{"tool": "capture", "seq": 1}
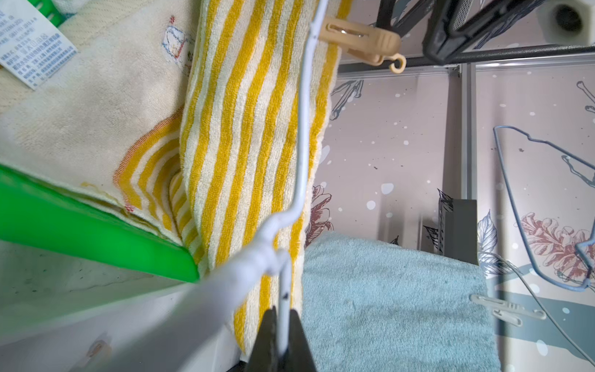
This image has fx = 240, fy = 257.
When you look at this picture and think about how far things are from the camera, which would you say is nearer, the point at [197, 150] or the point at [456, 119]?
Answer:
point at [197, 150]
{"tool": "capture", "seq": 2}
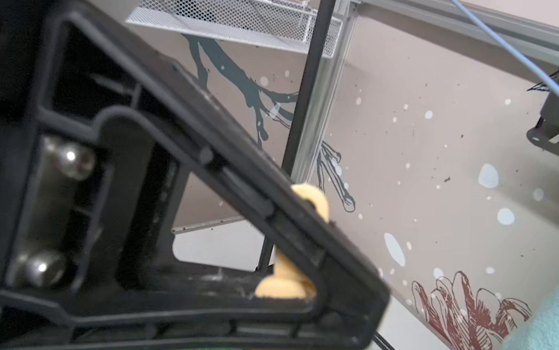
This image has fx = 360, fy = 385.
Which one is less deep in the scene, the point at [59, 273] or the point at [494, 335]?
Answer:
point at [59, 273]
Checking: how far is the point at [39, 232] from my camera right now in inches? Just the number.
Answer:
2.6
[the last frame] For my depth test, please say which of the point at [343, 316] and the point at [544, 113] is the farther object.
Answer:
point at [544, 113]
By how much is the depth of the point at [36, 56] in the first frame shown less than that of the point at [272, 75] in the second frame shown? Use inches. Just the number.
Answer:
22.4
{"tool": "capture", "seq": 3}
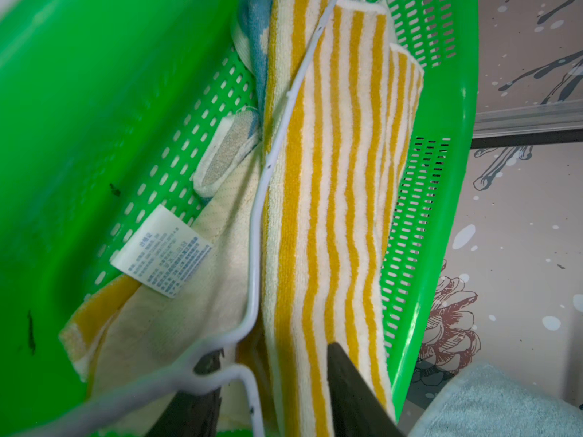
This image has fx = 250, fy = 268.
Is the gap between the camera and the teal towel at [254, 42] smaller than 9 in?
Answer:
Yes.
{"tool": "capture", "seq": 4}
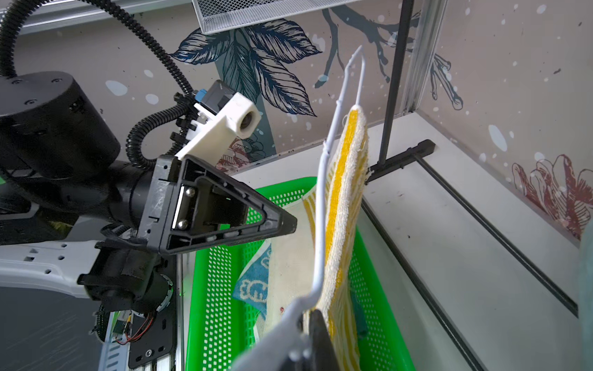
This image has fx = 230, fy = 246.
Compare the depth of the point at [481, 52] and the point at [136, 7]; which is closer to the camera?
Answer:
point at [136, 7]
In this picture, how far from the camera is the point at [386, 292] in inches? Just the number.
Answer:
15.9
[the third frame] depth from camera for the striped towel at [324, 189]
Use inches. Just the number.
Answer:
5.8
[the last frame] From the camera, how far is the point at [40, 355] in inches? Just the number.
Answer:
16.3
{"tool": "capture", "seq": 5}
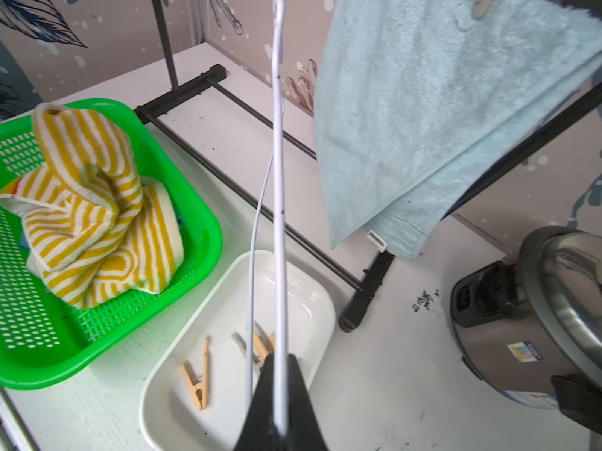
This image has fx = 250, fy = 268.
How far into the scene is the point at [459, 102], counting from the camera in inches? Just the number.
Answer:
8.5
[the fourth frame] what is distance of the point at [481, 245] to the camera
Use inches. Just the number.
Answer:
16.9
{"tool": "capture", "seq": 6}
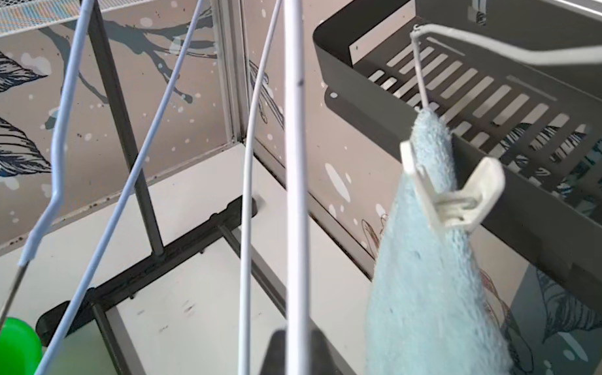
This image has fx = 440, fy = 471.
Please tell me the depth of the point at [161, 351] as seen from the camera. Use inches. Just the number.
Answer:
22.3
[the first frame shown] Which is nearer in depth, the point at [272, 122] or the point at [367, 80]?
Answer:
point at [272, 122]
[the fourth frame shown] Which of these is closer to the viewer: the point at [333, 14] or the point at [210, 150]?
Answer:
point at [210, 150]
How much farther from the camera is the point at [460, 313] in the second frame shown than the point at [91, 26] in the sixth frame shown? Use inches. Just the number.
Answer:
7.0
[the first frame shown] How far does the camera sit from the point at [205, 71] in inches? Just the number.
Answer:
6.6
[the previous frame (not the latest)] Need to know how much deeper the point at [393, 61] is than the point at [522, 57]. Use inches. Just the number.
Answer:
4.3
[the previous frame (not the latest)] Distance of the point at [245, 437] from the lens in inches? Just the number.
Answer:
2.4
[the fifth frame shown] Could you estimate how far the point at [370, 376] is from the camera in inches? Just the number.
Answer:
15.4
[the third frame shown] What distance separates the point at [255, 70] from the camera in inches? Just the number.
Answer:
6.0
